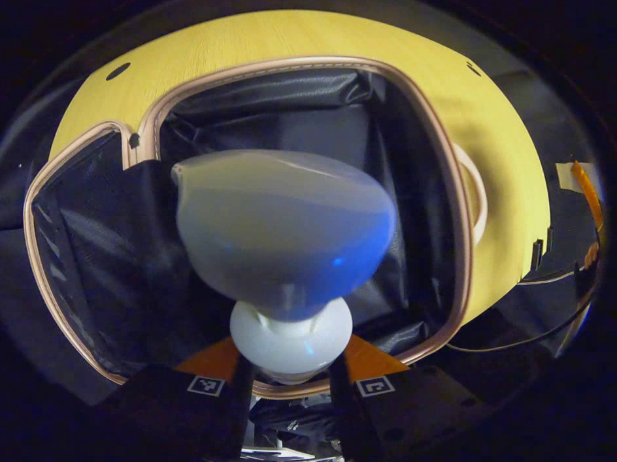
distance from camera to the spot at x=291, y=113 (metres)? The range from the camera to the spot at x=291, y=113 is 0.162 metres.
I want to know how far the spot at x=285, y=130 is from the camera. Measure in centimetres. The spot at x=285, y=130 is at a depth of 16.4 centimetres.
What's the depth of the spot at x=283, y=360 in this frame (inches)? The distance between the lens and the spot at x=283, y=360 is 3.0 inches.
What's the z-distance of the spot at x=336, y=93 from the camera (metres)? The range from the camera to the spot at x=336, y=93 is 0.153 metres.
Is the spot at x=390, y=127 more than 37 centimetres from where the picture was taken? no
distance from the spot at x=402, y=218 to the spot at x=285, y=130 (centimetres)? The distance from the spot at x=402, y=218 to the spot at x=285, y=130 is 14.1 centimetres.
